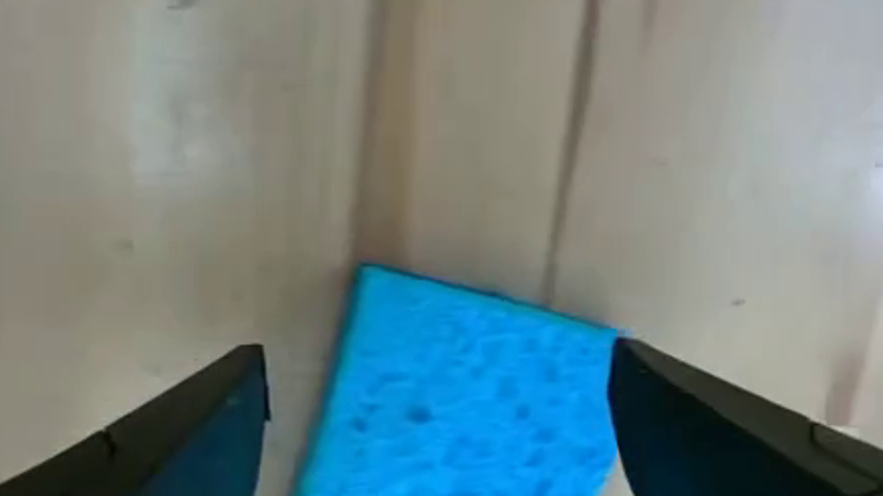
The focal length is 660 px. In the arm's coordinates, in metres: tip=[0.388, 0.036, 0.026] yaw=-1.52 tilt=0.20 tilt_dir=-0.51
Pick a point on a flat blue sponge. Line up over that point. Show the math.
Flat blue sponge: at (442, 456)
Going straight down, the gripper lands at: (424, 333)
Gap right in the image: about 0.005 m
Gap up in the image: about -0.027 m
Image right, in the arm's axes = (cos(yaw), sin(yaw)) = (cos(-1.52), sin(-1.52)) = (0.051, -0.999)
Image up, in the arm's axes = (-sin(yaw), cos(yaw)) = (0.999, 0.051)
Move = gap right * image right + gap up * image up = 0.005 * (0.051, -0.999) + (-0.027) * (0.999, 0.051) = (-0.027, -0.006) m
New position = tip + move = (0.388, 0.036) + (-0.027, -0.006) = (0.361, 0.030) m
Distance to move = sqrt((-0.027)^2 + (-0.006)^2) = 0.028 m
Lined up before the move (within 0.02 m)? 0.028 >= 0.02, so no
